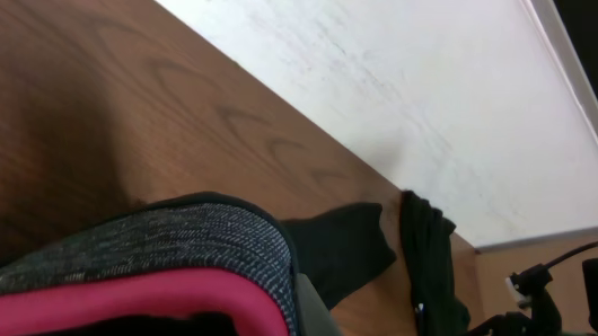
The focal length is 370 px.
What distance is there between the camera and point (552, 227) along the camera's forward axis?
0.958 metres

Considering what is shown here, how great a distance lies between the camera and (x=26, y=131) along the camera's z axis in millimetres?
316

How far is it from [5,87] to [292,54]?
1.184 feet

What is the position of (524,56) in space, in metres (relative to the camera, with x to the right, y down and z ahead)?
(0.319, -0.158, 0.533)

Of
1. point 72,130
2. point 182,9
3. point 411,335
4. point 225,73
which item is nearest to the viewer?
point 72,130

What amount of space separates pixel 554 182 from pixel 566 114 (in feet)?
0.729

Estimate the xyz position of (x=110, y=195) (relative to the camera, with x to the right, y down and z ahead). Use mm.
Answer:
(-189, 28, 355)

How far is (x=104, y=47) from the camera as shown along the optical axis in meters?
0.401

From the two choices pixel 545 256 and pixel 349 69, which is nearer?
pixel 349 69

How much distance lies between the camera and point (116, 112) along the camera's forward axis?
0.389 metres

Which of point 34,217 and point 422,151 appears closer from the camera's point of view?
point 34,217

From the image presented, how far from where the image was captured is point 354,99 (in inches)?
24.38

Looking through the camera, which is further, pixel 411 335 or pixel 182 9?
pixel 411 335

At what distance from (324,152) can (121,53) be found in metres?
0.375

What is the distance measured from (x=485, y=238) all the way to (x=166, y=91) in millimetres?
950

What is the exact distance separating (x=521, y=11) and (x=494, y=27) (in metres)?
0.033

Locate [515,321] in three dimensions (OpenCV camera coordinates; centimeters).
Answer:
(24.0, 17.2, 42.2)

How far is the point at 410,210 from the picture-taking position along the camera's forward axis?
2.676ft

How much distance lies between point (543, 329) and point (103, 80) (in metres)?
0.554

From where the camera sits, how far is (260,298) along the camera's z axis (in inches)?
2.68

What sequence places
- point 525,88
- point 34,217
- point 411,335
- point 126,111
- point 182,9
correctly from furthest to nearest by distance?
point 411,335, point 525,88, point 182,9, point 126,111, point 34,217

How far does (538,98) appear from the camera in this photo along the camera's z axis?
1.960 feet

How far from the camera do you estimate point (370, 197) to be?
29.29 inches
